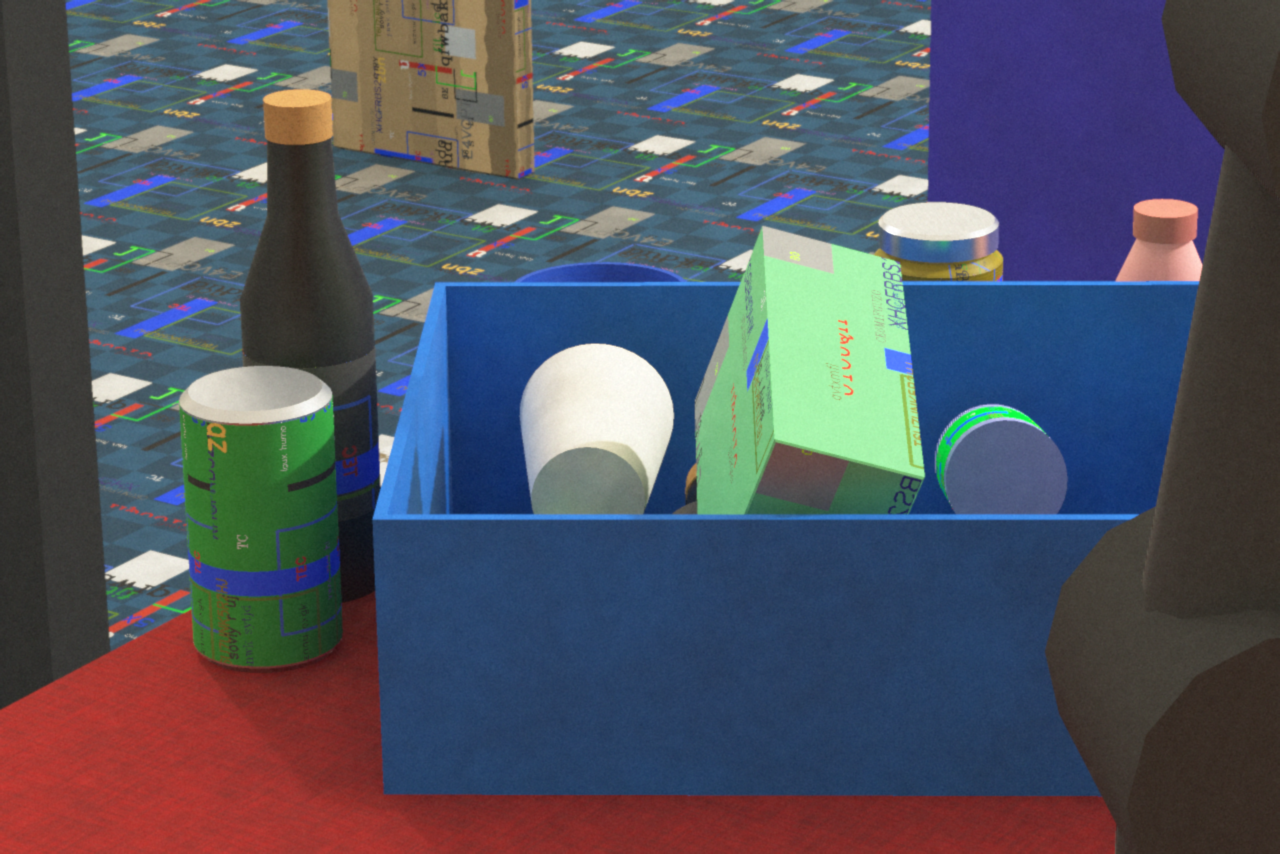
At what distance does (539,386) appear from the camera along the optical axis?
1.64 meters

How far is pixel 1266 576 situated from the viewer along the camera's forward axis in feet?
3.61

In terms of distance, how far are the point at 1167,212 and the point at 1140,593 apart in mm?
561

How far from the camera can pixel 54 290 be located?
8.976ft

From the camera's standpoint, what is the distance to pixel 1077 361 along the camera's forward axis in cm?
168.0

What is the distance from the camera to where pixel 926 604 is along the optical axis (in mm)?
1406

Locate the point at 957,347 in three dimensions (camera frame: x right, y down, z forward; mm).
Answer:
(150, -38, 1679)

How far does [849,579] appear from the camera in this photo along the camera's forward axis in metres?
1.40

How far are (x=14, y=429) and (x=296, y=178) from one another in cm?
123.8

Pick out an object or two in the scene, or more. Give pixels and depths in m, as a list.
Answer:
- can [261, 518]: 1.527 m
- box [810, 388]: 1.431 m

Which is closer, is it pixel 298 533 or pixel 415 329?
pixel 298 533

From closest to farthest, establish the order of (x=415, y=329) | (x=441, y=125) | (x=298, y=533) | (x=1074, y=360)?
(x=298, y=533) < (x=1074, y=360) < (x=415, y=329) < (x=441, y=125)

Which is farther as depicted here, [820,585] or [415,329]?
[415,329]

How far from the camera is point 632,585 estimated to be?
1.41m

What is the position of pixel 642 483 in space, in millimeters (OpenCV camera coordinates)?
(1, 25, 1571)

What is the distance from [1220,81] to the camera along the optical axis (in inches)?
42.15

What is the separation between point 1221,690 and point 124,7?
442.9cm

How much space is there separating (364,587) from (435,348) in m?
0.12
